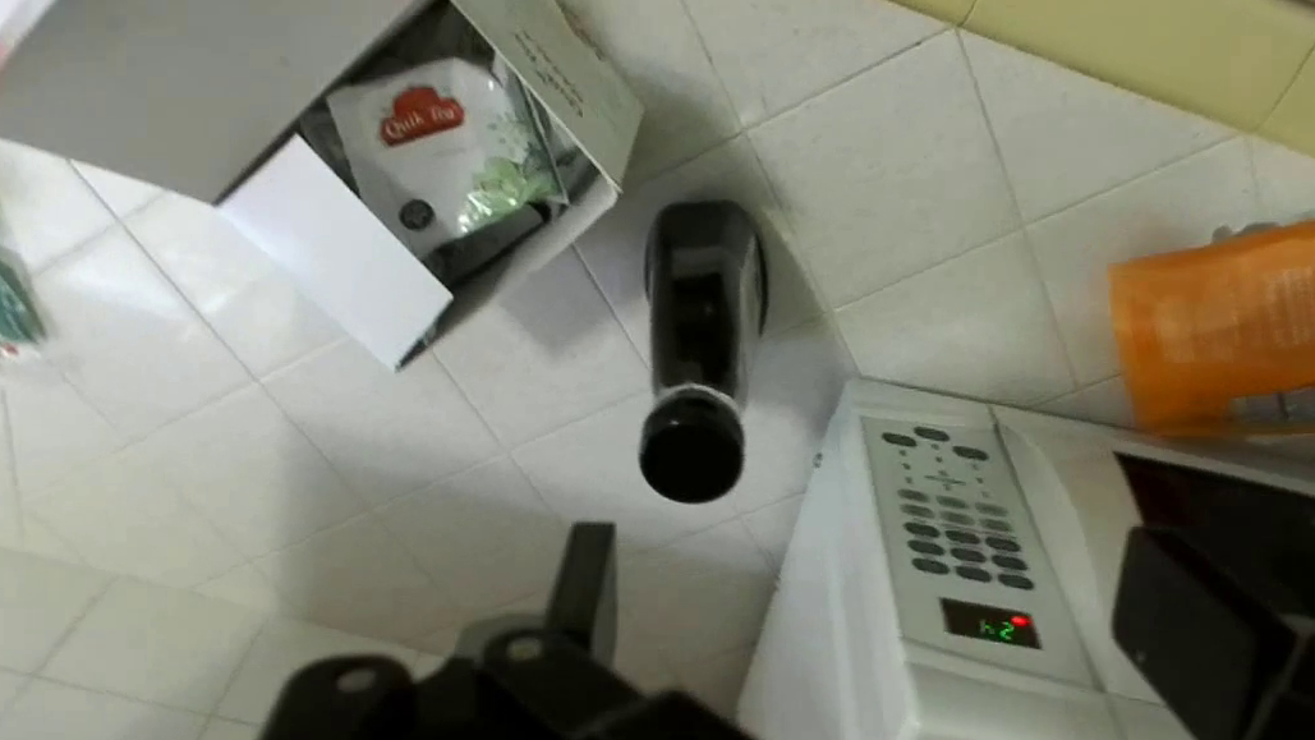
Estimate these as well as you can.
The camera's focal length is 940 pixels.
**Question:** Jaw opening for the dark-capped bottle in mm? Roughly is fine.
**Answer:** Approx. 45 millimetres

**Question:** Which is closer to the camera if you compare the dark-capped bottle and the open box?
**Answer:** The open box

**Question:** How far is the white package near (435, 148) to the dark-capped bottle near (698, 315) in mm? Roughly is fine.
**Answer:** Approx. 129 millimetres

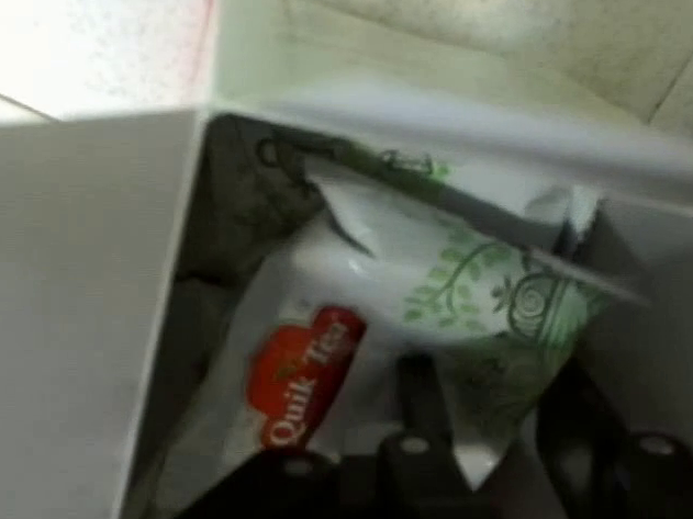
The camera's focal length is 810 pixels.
**Question:** Jaw opening for the red label in mm? Roughly is fine.
**Answer:** Approx. 18 millimetres

**Question:** How far is the open carton near (683, 358) to the red label near (308, 372) in mm? Roughly is fine.
**Answer:** Approx. 73 millimetres

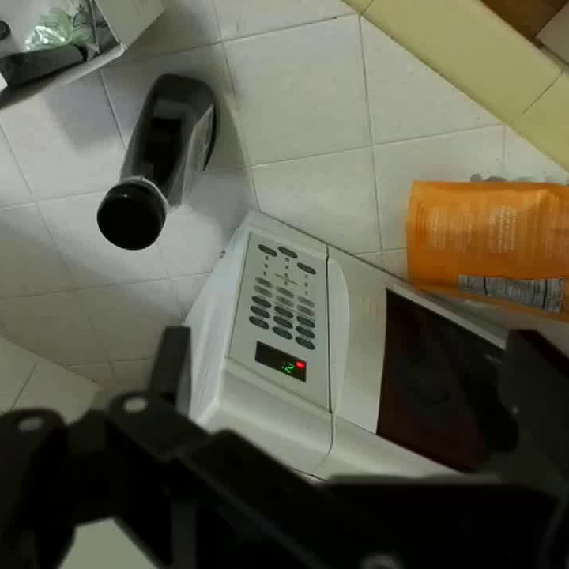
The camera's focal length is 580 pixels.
**Question:** Jaw opening for the bottle in mm? Roughly is fine.
**Answer:** Approx. 50 millimetres

